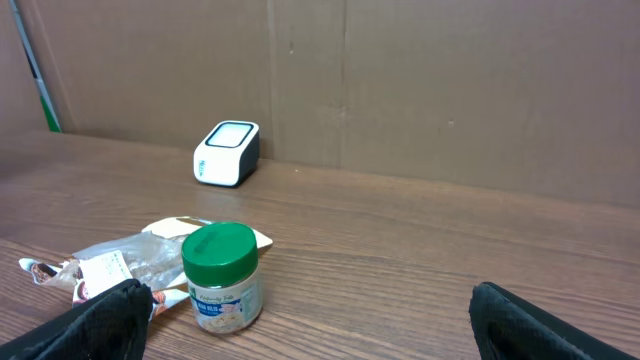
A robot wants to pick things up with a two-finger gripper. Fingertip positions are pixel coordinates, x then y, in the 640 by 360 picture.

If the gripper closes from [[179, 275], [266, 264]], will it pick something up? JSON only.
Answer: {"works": true}

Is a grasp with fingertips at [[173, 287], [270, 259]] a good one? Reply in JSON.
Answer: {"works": true}

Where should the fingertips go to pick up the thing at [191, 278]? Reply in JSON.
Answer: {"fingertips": [[173, 279], [269, 258]]}

